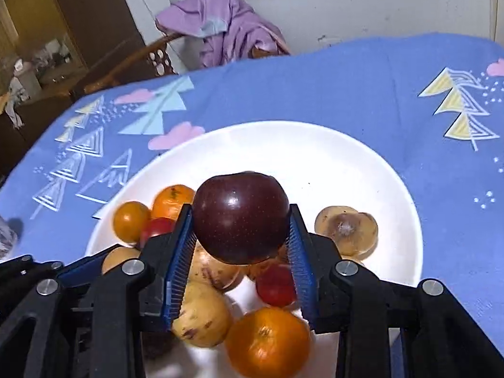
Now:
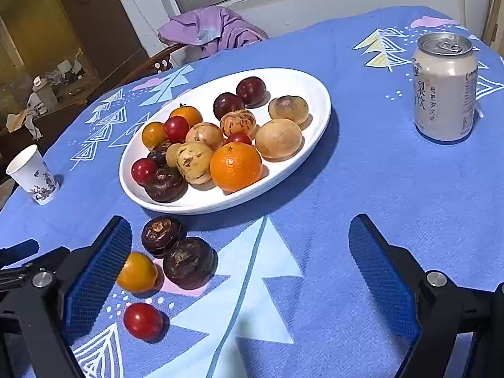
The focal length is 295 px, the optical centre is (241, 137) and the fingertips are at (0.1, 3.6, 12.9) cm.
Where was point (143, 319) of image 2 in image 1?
out of view
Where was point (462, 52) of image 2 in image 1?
out of view
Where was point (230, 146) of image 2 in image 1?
[264, 325]
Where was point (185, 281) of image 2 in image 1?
out of view
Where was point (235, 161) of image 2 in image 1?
[270, 353]
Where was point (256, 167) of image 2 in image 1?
[301, 355]
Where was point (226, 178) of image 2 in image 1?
[256, 373]
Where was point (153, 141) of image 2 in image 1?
[130, 232]
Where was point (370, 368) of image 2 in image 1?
out of view
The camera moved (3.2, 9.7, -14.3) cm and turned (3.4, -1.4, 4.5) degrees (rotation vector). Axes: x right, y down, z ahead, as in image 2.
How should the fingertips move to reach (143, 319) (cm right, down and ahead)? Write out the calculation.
In image 1: out of view, so can't triangulate
Estimated depth ≈ 17.7 cm
Right of the camera ≈ -7.1 cm
Down from the camera ≈ 13.2 cm
From the fingertips = (right, down, depth) − fingertips = (-7.1, 13.2, 17.7) − (0.1, 3.6, 12.9) = (-7.2, 9.6, 4.8) cm
Between the fingers? no
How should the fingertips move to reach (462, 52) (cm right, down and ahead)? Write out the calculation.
In image 1: out of view, so can't triangulate
Estimated depth ≈ 18.5 cm
Right of the camera ≈ 18.2 cm
Down from the camera ≈ -7.0 cm
From the fingertips = (right, down, depth) − fingertips = (18.2, -7.0, 18.5) − (0.1, 3.6, 12.9) = (18.1, -10.6, 5.6) cm
Between the fingers? no
